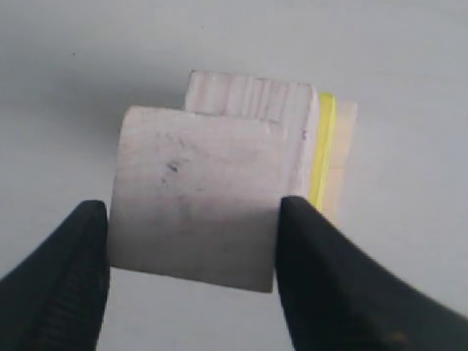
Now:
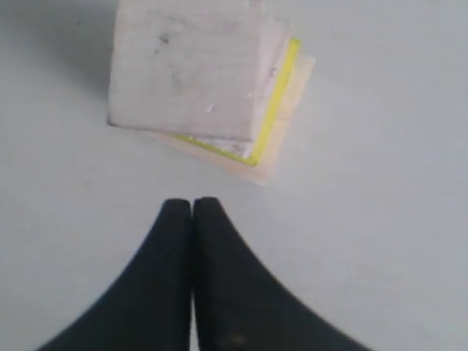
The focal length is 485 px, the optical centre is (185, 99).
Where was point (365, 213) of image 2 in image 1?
[442, 250]
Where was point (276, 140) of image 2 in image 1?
[331, 191]
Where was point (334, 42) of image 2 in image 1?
[372, 83]
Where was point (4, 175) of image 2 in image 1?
hidden
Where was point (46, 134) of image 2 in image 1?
hidden
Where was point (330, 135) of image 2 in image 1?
[388, 176]
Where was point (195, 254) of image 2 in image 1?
on the gripper
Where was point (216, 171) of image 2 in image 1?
hidden
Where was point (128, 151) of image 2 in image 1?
hidden
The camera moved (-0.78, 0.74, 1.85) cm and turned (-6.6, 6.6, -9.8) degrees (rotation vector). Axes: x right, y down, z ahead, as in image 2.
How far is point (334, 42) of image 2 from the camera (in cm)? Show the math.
Same point in image 1: (372, 83)
Lens distortion: small
With the camera's turn undone = (372, 83) rotated by (6.6, -6.6, 9.8) degrees = (316, 55)
Shift in x = 316 - 334 = -18 px
Pixels from centre = 316 - 185 = 131 px
Depth = (focal length * move right - pixels from centre * move ahead) / shift = (485 * (-0.78) - 131 * 1.85) / (-18) = (-378.3 - 242.35) / (-18) = -620.65 / (-18) = 34.5 cm
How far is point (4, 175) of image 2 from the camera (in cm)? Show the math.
Same point in image 1: hidden, so can't triangulate
Depth by eye ≈ 38.1 cm
